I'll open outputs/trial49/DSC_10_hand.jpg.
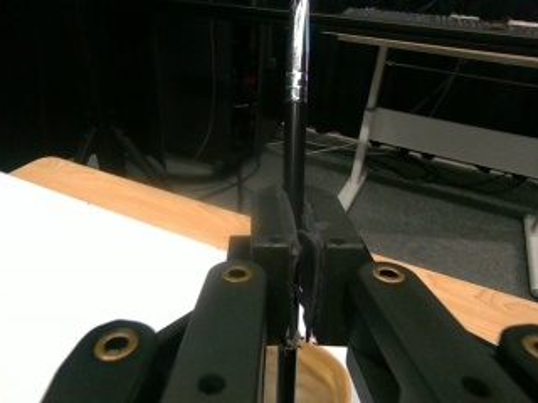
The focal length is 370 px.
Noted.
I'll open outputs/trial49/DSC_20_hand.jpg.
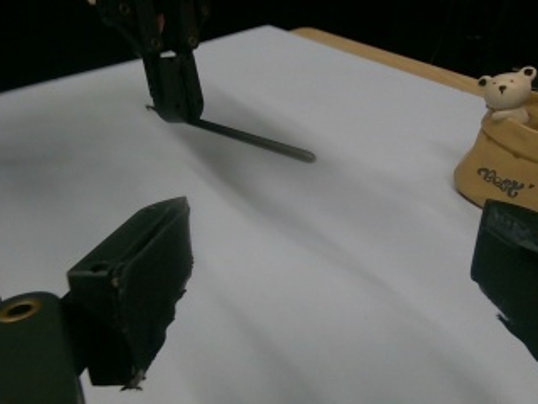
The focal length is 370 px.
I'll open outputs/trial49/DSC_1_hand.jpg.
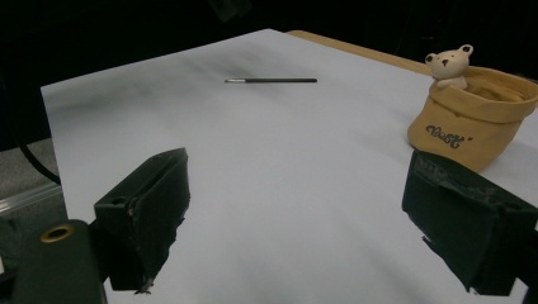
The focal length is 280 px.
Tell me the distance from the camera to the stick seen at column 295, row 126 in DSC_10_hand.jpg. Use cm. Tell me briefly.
It's 10.4 cm away.
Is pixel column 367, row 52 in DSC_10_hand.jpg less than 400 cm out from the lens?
Yes.
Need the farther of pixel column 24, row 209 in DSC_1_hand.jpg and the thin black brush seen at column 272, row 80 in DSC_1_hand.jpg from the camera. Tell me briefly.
Pixel column 24, row 209 in DSC_1_hand.jpg is the farther one.
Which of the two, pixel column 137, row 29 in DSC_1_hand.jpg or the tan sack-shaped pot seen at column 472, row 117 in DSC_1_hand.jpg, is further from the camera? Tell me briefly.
My answer is pixel column 137, row 29 in DSC_1_hand.jpg.
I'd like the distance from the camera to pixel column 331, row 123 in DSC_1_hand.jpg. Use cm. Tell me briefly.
34.1 cm, roughly.
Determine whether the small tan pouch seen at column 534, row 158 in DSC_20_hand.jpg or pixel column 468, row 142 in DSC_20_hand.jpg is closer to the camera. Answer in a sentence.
The small tan pouch seen at column 534, row 158 in DSC_20_hand.jpg is closest.
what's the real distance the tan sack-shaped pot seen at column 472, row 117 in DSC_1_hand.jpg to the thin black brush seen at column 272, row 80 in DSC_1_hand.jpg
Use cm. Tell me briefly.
Looks like 28.4 cm.
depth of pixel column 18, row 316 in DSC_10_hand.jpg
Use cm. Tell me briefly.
Pixel column 18, row 316 in DSC_10_hand.jpg sits about 32.7 cm away.
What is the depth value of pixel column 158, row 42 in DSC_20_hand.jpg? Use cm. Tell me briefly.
Around 21.2 cm.
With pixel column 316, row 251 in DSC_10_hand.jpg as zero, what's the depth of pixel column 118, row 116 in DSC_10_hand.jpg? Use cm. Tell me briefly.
Approximately 142.7 cm.
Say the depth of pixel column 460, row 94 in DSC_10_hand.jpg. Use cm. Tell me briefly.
Around 156.6 cm.
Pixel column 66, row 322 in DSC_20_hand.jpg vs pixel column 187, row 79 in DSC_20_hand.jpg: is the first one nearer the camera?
Yes.
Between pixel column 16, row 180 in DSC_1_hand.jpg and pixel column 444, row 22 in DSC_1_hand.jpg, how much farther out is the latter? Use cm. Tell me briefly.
Depth difference is 23.8 cm.
